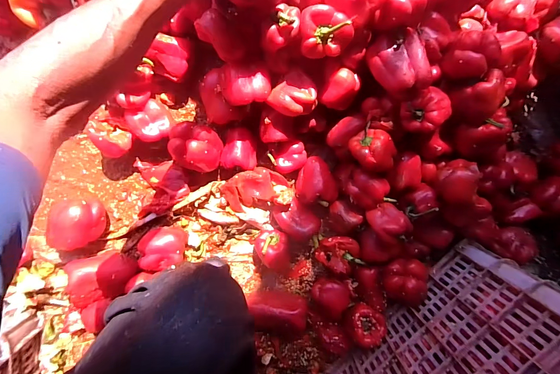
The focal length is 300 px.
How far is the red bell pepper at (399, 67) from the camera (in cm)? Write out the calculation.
Opposite edges: (388, 33), (408, 94)
Physical size: about 11.0 cm
Apparent size = sqrt((408 - 388)^2 + (94 - 33)^2) = 64 px
Depth = focal length * physical size / apparent size = 300 * 11.0 / 64 = 51.6 cm
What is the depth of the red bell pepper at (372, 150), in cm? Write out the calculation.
Opposite edges: (348, 150), (396, 150)
Physical size: about 9.1 cm
Apparent size = 396 - 348 = 48 px
Depth = focal length * physical size / apparent size = 300 * 9.1 / 48 = 56.9 cm
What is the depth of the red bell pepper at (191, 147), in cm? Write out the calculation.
Opposite edges: (167, 147), (223, 147)
Physical size: about 11.1 cm
Apparent size = 223 - 167 = 56 px
Depth = focal length * physical size / apparent size = 300 * 11.1 / 56 = 59.5 cm
